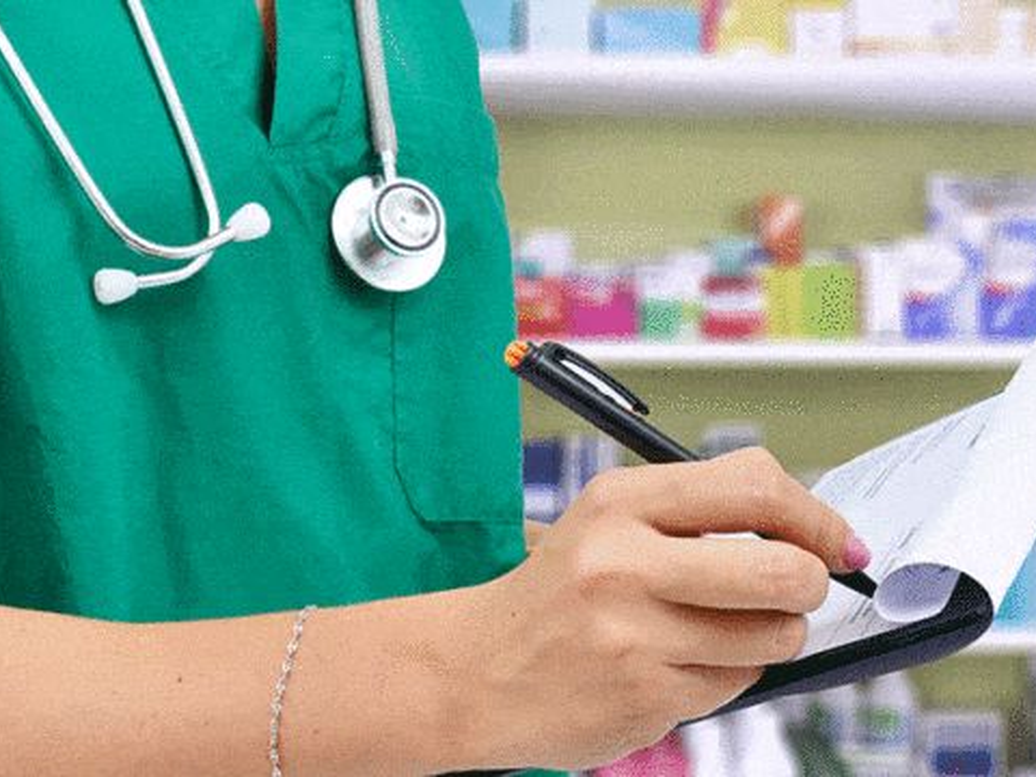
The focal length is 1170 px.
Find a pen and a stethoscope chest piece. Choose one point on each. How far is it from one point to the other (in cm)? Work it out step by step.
Pen: at (616, 411), depth: about 36.2 cm
Stethoscope chest piece: at (389, 232), depth: about 43.0 cm
Offset across the image: about 9.9 cm
Depth offset = 43.0 - 36.2 = 6.8 cm
Total distance = sqrt(offset across the image^2 + depth offset^2) = sqrt(9.9^2 + 6.8^2) = 12.0 cm
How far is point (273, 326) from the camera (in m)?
0.440
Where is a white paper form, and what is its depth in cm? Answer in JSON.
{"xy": [974, 482], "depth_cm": 32.9}
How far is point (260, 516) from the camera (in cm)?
43.4
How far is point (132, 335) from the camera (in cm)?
40.9
